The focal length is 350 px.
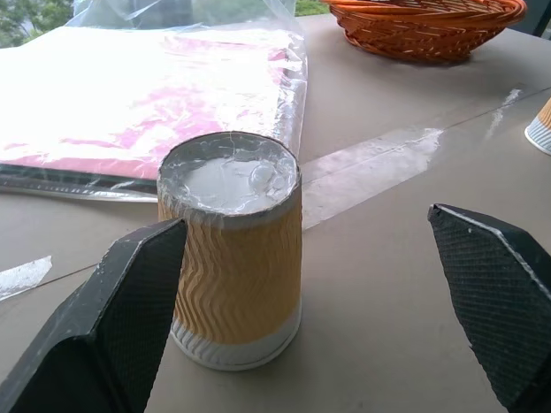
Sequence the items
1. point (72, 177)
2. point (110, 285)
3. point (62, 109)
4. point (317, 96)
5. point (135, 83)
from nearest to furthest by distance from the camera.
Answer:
point (110, 285), point (72, 177), point (62, 109), point (135, 83), point (317, 96)

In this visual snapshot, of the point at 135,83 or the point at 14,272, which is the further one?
the point at 135,83

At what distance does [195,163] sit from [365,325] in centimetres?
10.7

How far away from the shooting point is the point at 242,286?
124mm

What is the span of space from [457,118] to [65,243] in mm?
357

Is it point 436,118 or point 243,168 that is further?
point 436,118

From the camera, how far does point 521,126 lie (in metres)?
0.347

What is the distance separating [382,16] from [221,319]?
16.14 inches

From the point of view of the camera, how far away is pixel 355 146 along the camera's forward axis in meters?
0.293

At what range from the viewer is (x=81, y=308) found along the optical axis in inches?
2.34

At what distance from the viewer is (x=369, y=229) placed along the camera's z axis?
218 millimetres

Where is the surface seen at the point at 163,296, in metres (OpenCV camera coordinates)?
(-0.026, 0.021, 0.080)

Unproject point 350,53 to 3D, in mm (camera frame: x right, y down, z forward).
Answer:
(102, -208, 471)

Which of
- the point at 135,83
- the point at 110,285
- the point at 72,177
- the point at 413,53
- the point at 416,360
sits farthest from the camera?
the point at 413,53

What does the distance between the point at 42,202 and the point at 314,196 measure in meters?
0.171

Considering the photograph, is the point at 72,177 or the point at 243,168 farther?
the point at 72,177

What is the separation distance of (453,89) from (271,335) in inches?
15.01

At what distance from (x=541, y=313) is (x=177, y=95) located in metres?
0.300

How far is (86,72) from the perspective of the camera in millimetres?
330

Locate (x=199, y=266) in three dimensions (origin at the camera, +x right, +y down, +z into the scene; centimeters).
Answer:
(-2.6, 2.1, 12.1)

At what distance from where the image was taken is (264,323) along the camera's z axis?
0.453 feet

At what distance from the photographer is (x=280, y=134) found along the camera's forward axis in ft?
0.868

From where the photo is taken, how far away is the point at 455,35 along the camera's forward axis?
16.45 inches
